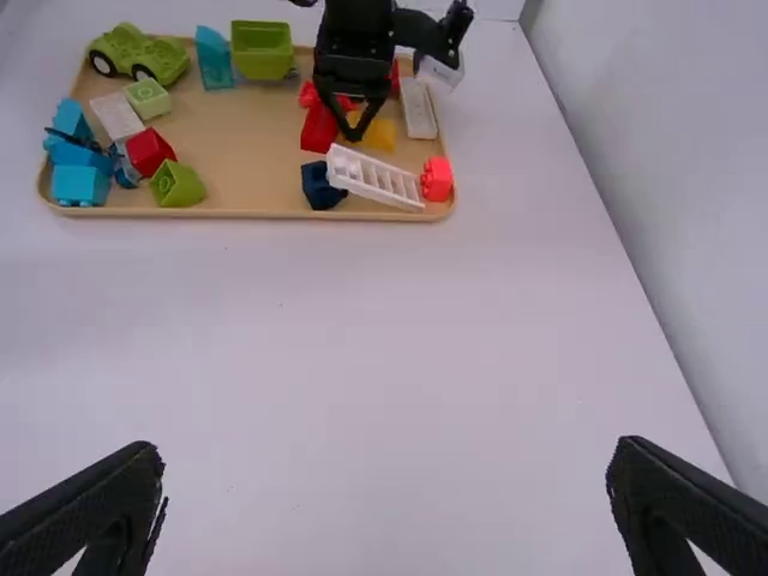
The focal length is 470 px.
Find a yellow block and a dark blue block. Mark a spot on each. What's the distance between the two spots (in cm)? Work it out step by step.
Yellow block: at (379, 135), depth ≈ 49.2 cm
Dark blue block: at (324, 197), depth ≈ 42.8 cm
Offset in the image plane ≈ 9.3 cm
Depth offset = 49.2 - 42.8 = 6.4 cm
Total distance = √(offset in the image plane² + depth offset²) = √(9.3² + 6.4²) = 11.3 cm
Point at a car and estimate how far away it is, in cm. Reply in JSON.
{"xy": [124, 51], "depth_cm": 49.4}
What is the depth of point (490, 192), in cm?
50.1
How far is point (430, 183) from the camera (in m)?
0.46
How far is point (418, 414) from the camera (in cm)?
35.8
